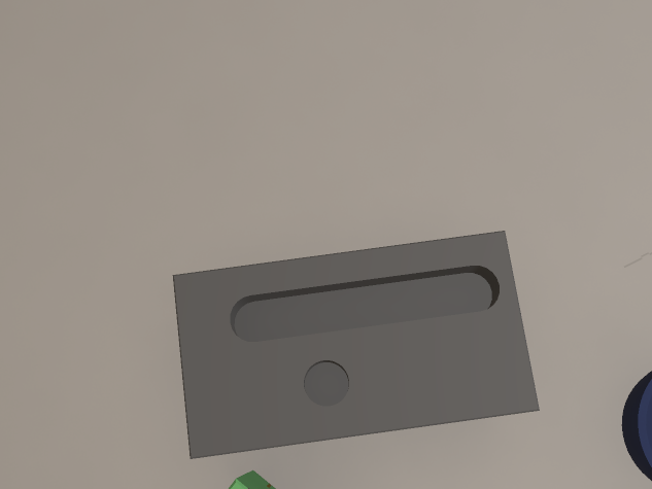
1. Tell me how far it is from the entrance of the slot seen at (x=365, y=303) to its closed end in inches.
0.5 inches
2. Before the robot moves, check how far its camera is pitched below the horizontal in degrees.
77°
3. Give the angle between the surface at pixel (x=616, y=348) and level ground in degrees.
0°
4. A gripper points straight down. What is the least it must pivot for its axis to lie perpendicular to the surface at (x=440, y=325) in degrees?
0°
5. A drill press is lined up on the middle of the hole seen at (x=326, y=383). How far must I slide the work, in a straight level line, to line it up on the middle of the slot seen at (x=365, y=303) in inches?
1.2 inches
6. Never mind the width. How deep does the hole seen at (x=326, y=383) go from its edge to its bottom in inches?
0.3 inches
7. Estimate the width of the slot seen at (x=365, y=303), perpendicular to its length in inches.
0.6 inches
